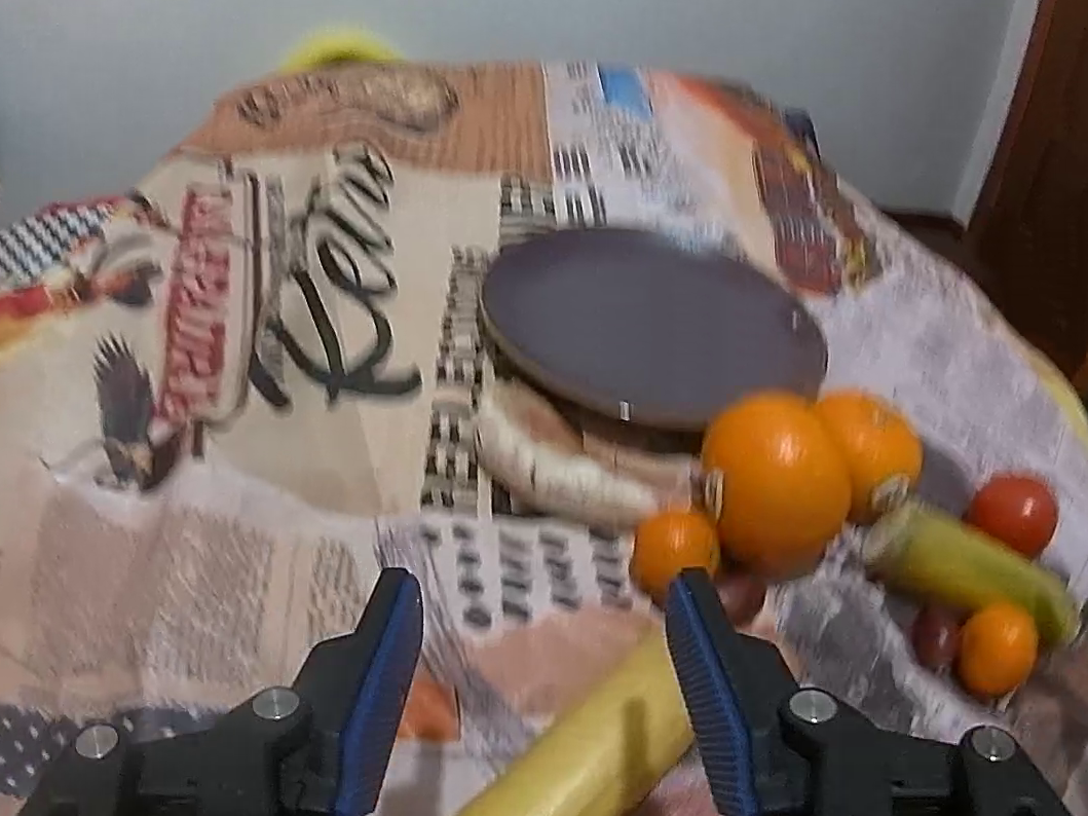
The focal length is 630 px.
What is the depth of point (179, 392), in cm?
26.4
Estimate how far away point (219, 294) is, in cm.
32.5
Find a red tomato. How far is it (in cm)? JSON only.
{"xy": [1016, 509], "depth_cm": 23.5}
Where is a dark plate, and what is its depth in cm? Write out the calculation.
Pixel: (650, 333)
Opposite edges: (486, 278), (819, 385)
Span in pixels = sqrt((819 - 486)**2 + (385 - 278)**2) = 350 px
True span ~ 18.6 cm
Depth = focal length * true span / span in pixels = 630 * 18.6 / 350 = 33.5 cm
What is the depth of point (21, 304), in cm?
25.6
